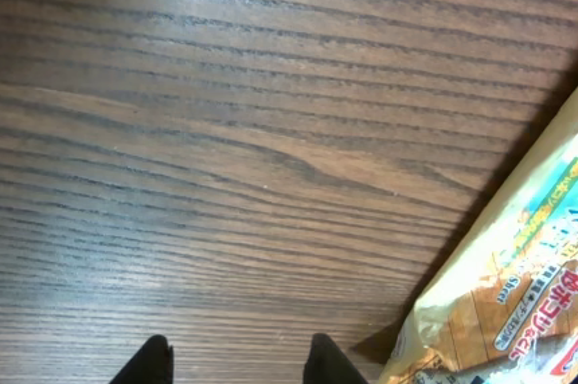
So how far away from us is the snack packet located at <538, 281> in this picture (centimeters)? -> 19.8 centimetres
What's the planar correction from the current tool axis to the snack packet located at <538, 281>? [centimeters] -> right: 14.2 centimetres, then down: 4.7 centimetres
